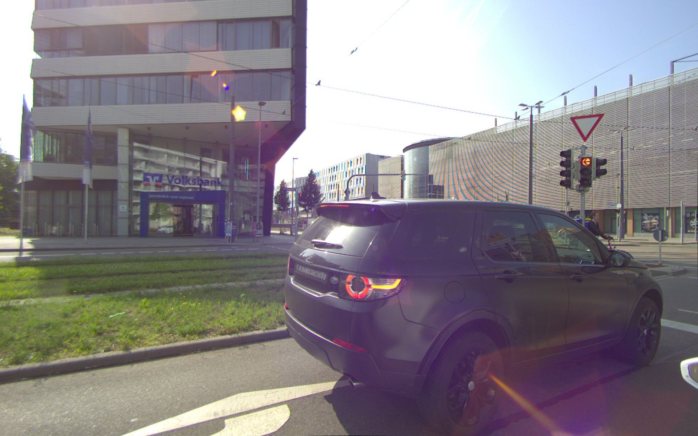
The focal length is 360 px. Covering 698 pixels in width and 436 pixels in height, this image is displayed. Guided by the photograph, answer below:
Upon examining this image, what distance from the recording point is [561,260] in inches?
130

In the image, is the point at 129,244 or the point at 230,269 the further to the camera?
the point at 129,244

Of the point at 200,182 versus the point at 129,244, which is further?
the point at 200,182

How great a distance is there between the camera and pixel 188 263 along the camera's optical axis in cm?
1026

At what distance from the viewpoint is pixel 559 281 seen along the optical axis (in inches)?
117

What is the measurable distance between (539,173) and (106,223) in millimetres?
71876

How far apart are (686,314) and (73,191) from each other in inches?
1522

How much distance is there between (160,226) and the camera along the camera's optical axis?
102 ft

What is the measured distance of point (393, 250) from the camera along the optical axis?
7.73 feet

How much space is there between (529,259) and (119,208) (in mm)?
31941

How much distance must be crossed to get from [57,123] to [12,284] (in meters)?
27.3

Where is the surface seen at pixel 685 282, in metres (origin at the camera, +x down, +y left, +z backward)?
(1.42, -7.93, -8.51)

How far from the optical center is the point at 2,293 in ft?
19.8

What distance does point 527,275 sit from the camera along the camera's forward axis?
287 cm

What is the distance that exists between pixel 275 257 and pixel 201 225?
27299 mm

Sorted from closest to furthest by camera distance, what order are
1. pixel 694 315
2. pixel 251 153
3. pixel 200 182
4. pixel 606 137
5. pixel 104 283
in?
pixel 694 315, pixel 104 283, pixel 200 182, pixel 251 153, pixel 606 137

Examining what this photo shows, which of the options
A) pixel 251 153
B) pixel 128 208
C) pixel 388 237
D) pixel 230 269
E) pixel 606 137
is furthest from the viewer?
pixel 606 137

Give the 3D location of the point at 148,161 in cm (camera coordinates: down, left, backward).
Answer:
(-487, 1734, -3051)

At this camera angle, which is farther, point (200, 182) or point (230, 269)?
point (200, 182)

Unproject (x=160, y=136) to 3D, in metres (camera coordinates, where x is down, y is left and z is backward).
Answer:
(-7.07, 16.69, -31.28)

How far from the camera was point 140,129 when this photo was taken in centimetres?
2921

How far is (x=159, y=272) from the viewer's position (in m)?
8.86

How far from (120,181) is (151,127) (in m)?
4.75
